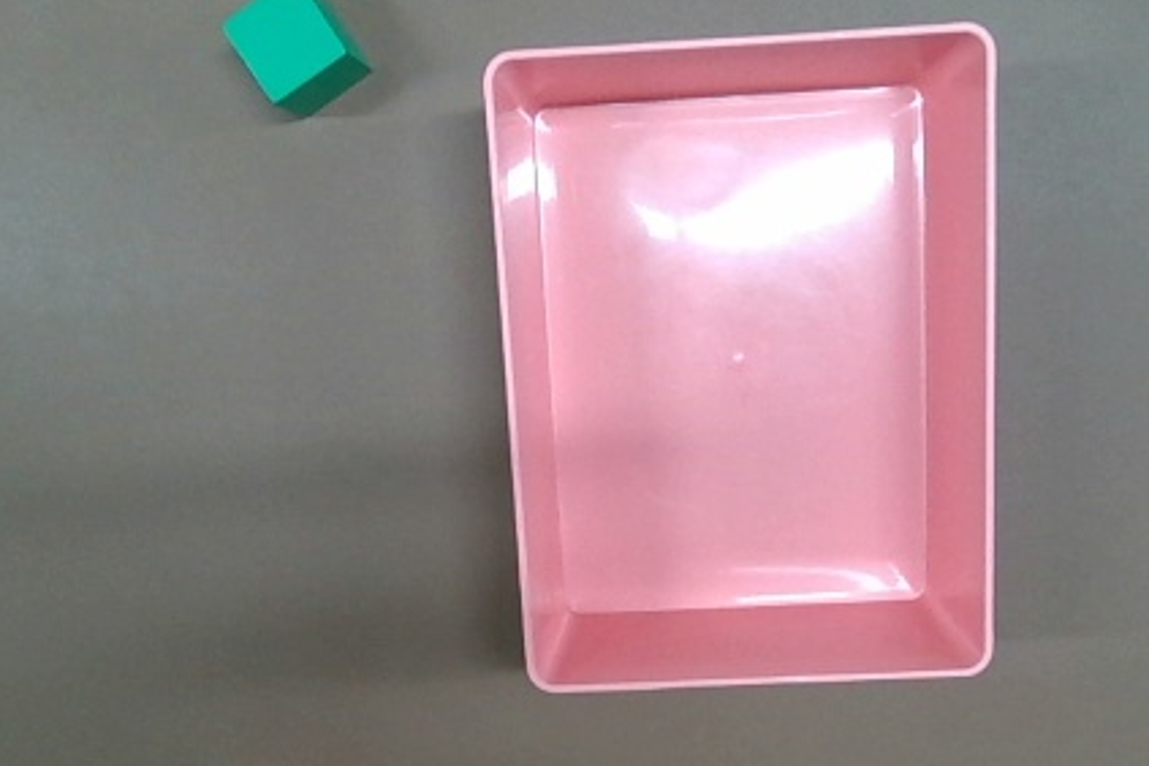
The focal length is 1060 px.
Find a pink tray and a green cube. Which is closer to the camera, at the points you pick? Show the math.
Pink tray: pixel (745, 229), depth ≈ 60.1 cm
Green cube: pixel (292, 39), depth ≈ 54.5 cm
Comparison: 54.5 < 60.1
Answer: green cube
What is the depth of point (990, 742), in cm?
65.3
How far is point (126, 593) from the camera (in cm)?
65.6
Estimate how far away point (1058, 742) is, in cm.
65.1
